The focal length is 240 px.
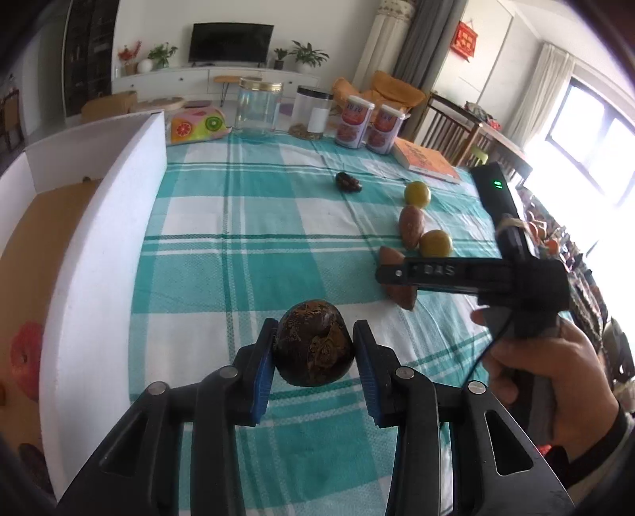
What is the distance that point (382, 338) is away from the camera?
0.757 feet

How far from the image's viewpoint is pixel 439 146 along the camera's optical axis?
6.615ft

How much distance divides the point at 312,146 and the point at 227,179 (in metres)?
0.223

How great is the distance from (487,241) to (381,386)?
511 millimetres

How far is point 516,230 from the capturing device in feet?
0.388

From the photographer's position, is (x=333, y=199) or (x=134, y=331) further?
(x=333, y=199)

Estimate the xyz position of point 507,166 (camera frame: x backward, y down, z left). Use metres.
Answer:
(-2.266, -1.252, -2.522)

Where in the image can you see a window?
(595, 139)

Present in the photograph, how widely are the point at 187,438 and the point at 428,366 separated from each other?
0.233 m

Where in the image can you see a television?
[231, 42]

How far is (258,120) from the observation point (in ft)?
1.408

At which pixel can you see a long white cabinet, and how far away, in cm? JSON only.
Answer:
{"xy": [214, 79], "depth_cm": 175.0}

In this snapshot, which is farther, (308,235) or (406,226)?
(406,226)

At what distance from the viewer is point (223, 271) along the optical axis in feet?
0.776

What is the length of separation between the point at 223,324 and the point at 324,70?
2.959 m

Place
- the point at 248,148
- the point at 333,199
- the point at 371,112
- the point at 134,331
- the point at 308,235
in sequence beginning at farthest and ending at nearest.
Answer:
1. the point at 371,112
2. the point at 248,148
3. the point at 333,199
4. the point at 308,235
5. the point at 134,331

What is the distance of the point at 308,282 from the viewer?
10.02 inches

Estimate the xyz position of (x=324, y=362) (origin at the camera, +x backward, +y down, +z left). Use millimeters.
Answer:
(-96, 41, -4)

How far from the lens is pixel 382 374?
0.075m

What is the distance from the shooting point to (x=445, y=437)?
0.155 m

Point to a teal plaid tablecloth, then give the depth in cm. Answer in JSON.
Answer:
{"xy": [245, 222], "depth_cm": 28.8}
